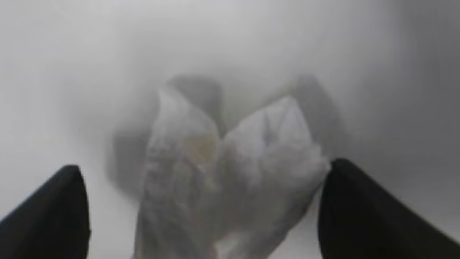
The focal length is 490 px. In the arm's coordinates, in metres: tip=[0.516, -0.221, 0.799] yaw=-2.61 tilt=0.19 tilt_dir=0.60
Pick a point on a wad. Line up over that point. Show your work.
Wad: pixel (217, 198)
Where the gripper would land: (205, 203)
Offset right in the picture ≈ 0.003 m
Offset up in the picture ≈ 0.002 m
Picture right, in the arm's axes = (cos(yaw), sin(yaw)) = (cos(-2.61), sin(-2.61)) = (-0.862, -0.507)
Picture up, in the arm's axes = (-sin(yaw), cos(yaw)) = (0.507, -0.862)
Move = offset right · picture right + offset up · picture up = 0.003 · (-0.862, -0.507) + 0.002 · (0.507, -0.862) = (-0.002, -0.003) m
New position = tip + move = (0.516, -0.221) + (-0.002, -0.003) = (0.514, -0.224) m
Distance to move = √((-0.002)² + (-0.003)²) = 0.004 m
Lined up already (within 0.02 m)? 0.004 < 0.02, so yes
